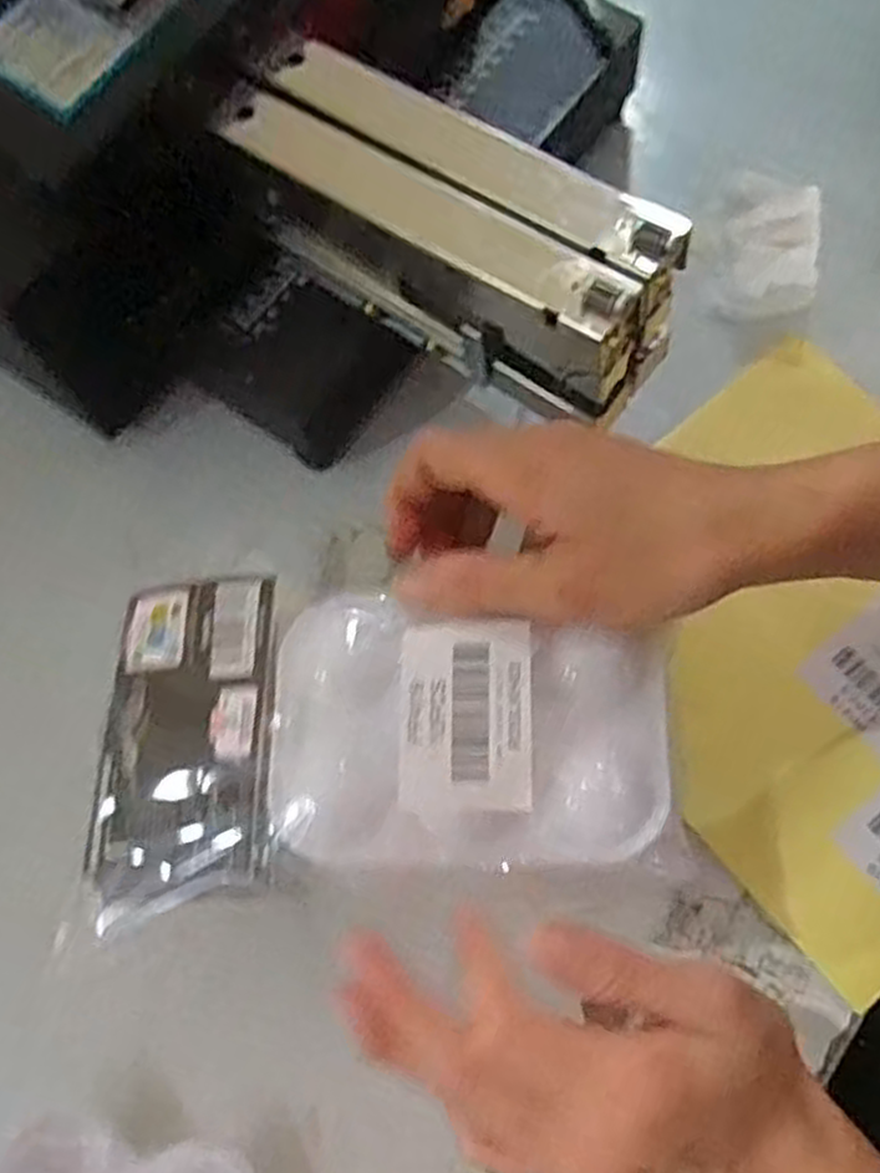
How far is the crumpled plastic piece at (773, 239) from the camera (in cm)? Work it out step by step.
Endpoints: (764, 175), (764, 326)
True span ~ 7.3 cm
Span in the image = 326 - 175 = 151 px
Focal length ~ 880 px
Distance = focal length * true span / span in the image = 880 * 7.3 / 151 = 42.5 cm
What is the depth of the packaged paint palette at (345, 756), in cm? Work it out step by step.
Endpoints: (96, 764), (667, 689)
True span ~ 18.1 cm
Span in the image = sqrt((667 - 96)**2 + (764 - 689)**2) = 576 px
Distance = focal length * true span / span in the image = 880 * 18.1 / 576 = 27.7 cm
